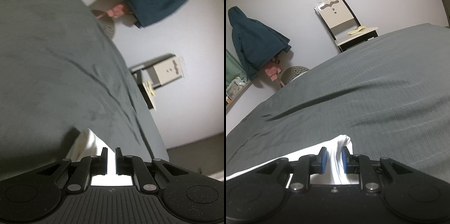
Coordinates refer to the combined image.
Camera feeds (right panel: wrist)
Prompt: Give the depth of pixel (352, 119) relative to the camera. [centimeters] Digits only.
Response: 22.9

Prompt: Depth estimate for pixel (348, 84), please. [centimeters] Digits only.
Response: 31.2

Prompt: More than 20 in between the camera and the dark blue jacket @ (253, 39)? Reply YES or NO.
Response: YES.

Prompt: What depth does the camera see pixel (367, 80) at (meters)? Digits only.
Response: 0.291

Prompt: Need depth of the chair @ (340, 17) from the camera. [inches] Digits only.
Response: 47.1

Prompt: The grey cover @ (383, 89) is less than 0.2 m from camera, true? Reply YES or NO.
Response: NO.

